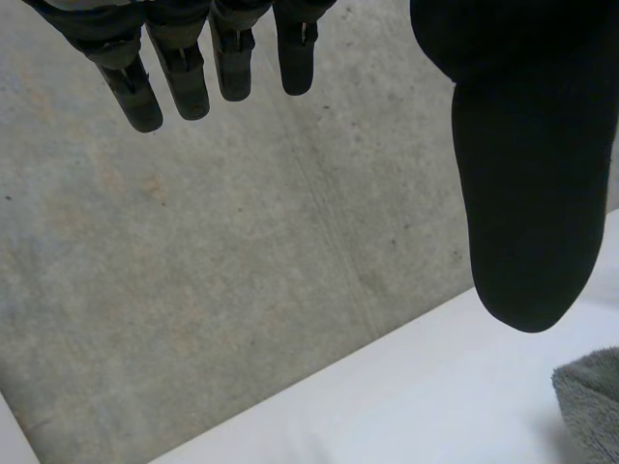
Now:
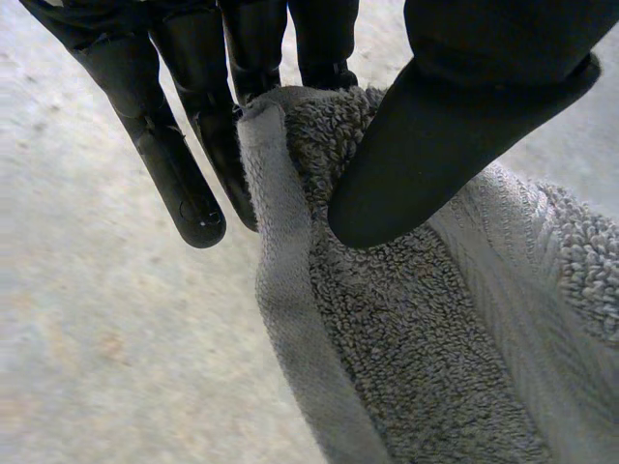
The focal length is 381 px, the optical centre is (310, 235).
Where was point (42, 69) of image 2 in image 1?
out of view
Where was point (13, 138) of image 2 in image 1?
out of view
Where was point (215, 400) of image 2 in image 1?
[236, 253]
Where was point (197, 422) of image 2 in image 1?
[218, 268]
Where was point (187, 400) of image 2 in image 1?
[212, 247]
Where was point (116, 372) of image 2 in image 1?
[153, 209]
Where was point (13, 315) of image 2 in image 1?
[68, 139]
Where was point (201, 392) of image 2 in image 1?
[225, 244]
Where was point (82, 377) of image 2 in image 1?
[124, 207]
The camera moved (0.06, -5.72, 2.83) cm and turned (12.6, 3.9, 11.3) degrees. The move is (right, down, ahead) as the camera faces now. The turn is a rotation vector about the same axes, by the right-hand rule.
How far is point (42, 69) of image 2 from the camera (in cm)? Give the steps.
Match in image 1: out of view, so can't triangulate
Depth by eye ≈ 62.6 cm
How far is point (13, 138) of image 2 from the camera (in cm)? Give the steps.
Match in image 1: out of view, so can't triangulate
Depth by eye ≈ 58.9 cm
